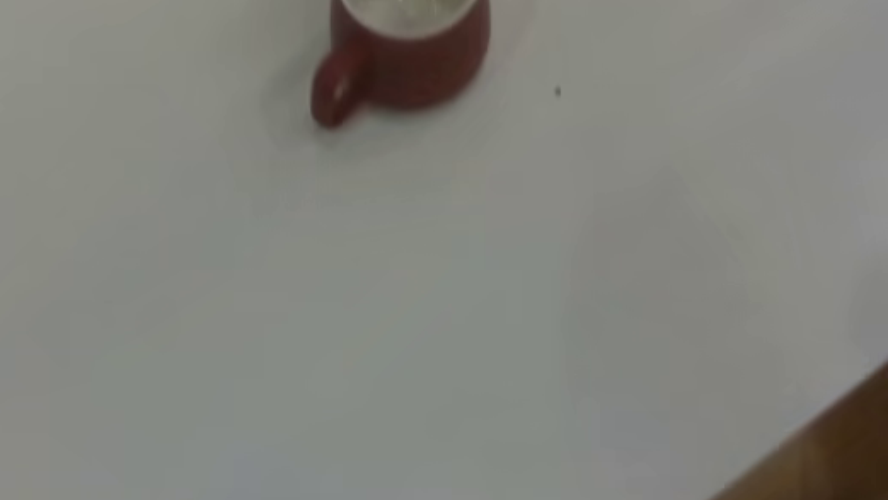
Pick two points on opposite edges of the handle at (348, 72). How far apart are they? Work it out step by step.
Actual span ≈ 5.3 cm
Edges: (317, 120), (367, 44)
Span in the image = √((367 − 317)² + (120 − 44)²) = 91 px
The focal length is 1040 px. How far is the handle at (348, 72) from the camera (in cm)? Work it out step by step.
Distance from the camera = focal length × actual span / span in the image = 1040 × 5.3 / 91 = 60.6 cm
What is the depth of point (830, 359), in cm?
58.4
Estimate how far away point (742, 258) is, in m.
0.601
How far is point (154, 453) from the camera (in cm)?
59.9
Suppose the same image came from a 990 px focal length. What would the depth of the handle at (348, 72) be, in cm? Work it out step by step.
Distance from the camera = focal length × actual span / span in the image = 990 × 5.3 / 91 = 57.7 cm
